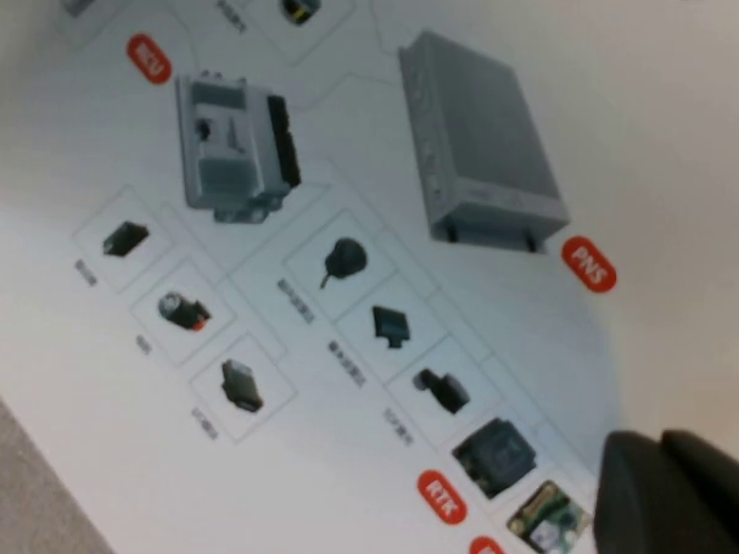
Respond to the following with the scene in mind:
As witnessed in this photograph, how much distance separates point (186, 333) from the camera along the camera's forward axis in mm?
153

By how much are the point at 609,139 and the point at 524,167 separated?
0.65 inches

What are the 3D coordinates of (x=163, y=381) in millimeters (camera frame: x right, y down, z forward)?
(-43, 22, 154)

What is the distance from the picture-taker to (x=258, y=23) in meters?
0.152

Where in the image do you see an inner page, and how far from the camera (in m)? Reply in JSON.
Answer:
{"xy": [339, 286], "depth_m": 0.149}

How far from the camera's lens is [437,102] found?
14.3 cm

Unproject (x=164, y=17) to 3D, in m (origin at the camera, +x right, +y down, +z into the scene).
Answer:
(-0.042, -0.054, 0.155)

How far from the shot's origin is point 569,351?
0.141 m

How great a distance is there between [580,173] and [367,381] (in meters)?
0.058

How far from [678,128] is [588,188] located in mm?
19

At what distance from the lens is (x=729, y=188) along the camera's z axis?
137mm

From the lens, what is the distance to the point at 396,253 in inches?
5.79

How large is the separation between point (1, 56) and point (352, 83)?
77 mm

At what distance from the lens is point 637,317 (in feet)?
0.459

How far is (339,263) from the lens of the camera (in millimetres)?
149
